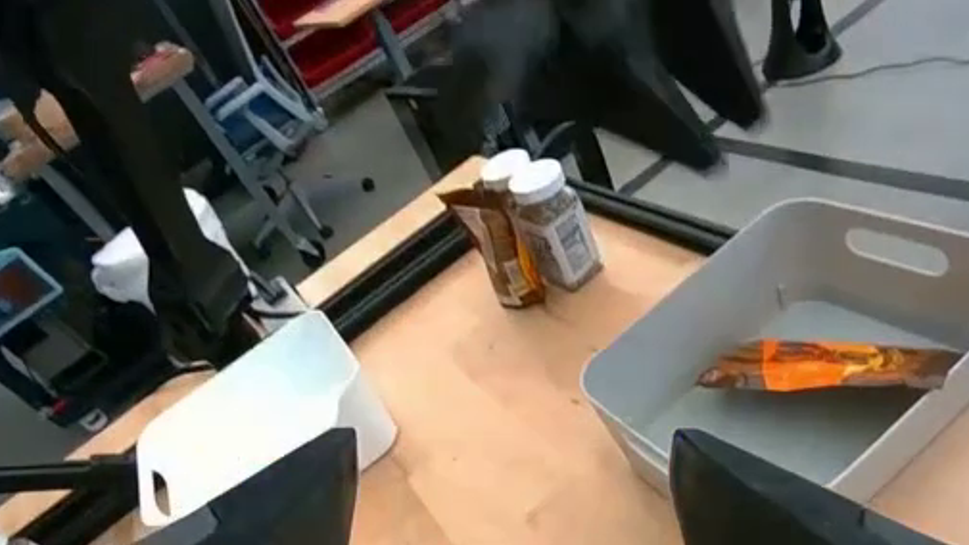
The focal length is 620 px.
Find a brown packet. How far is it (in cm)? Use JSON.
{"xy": [480, 206], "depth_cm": 50.5}
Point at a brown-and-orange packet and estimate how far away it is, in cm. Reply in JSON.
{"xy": [770, 363], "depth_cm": 36.0}
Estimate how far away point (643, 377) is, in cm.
39.2
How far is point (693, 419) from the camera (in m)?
0.400
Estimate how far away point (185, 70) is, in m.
2.387
